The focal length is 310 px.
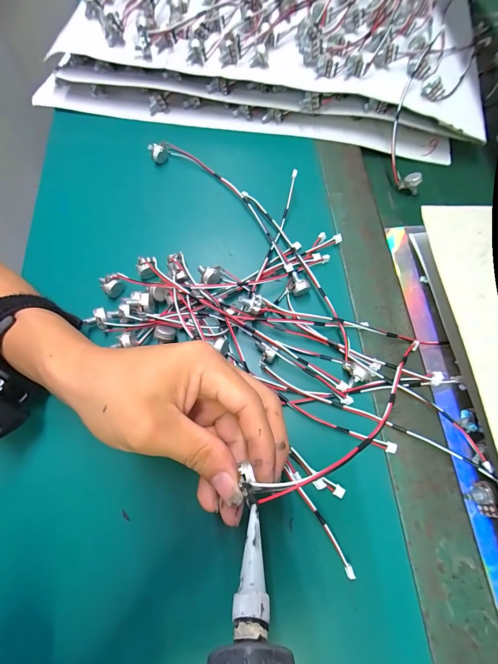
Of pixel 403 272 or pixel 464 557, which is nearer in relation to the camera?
pixel 464 557

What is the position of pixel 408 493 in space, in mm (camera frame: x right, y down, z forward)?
(116, 118, 224)

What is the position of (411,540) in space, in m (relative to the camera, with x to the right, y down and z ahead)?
(0.113, 0.145, 0.215)

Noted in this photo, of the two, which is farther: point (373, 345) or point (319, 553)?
point (373, 345)

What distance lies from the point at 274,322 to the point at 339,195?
163mm

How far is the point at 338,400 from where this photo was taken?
0.24 metres

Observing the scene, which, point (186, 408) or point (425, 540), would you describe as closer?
point (186, 408)

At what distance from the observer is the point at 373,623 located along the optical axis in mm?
199

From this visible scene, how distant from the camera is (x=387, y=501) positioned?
22.4 centimetres

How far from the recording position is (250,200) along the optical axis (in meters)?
0.31

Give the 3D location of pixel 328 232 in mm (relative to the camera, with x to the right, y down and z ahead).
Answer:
(76, -96, 297)

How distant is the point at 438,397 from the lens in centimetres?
25.6

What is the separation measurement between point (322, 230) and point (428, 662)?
12.78 inches

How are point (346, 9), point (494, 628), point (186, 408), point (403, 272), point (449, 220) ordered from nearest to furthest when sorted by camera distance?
point (186, 408)
point (494, 628)
point (449, 220)
point (403, 272)
point (346, 9)

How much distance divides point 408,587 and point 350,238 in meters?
0.28

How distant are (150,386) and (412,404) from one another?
204mm

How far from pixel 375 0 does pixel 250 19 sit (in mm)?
156

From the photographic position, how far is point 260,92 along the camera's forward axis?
34.2 centimetres

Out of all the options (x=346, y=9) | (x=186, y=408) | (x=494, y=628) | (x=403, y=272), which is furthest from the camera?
(x=346, y=9)

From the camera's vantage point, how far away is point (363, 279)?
11.46 inches

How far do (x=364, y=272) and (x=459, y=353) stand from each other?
0.11m

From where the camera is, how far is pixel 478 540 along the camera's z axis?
21.6 centimetres

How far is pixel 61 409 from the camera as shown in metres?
0.26
